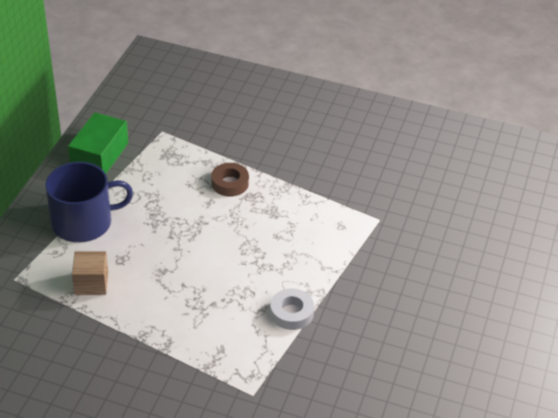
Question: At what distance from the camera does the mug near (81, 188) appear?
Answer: Roughly 5.8ft.

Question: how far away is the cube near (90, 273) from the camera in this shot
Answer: Roughly 5.4ft from the viewpoint.

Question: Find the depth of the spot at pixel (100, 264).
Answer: Around 5.4ft.

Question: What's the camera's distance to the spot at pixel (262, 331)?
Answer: It's roughly 5.3ft from the lens.

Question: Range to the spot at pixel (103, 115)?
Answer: Around 6.2ft.

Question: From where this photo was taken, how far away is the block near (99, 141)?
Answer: The camera is 6.0ft from the block near (99, 141).

